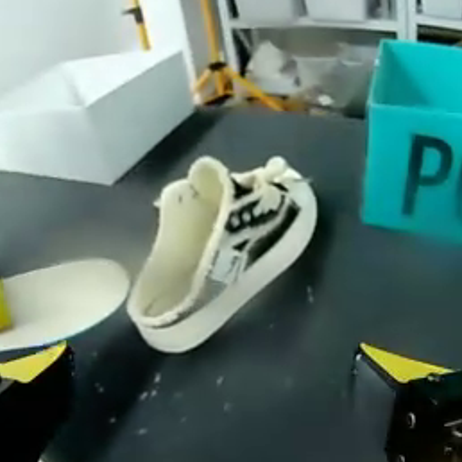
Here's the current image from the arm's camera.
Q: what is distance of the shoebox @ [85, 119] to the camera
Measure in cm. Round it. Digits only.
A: 53
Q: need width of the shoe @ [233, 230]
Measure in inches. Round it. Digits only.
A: 5
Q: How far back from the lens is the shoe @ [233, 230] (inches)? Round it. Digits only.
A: 13
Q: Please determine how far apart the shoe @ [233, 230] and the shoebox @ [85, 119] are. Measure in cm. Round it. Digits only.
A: 33
